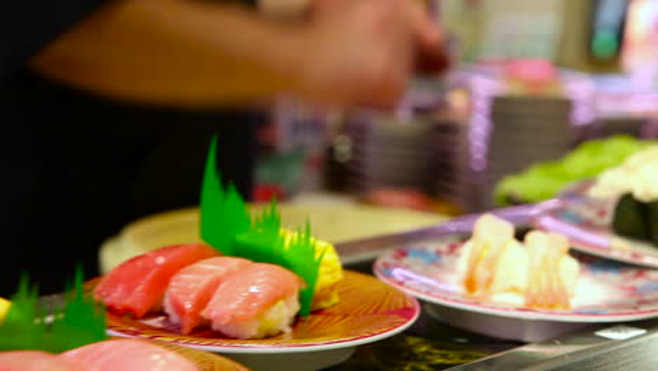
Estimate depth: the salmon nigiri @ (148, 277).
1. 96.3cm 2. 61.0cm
2
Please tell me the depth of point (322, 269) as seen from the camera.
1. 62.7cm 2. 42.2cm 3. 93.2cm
1
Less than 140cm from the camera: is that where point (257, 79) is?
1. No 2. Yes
2
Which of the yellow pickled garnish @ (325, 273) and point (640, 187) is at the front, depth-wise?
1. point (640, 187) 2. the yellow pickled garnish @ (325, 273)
2
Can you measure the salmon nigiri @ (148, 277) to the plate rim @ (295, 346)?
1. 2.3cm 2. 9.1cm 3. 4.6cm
2
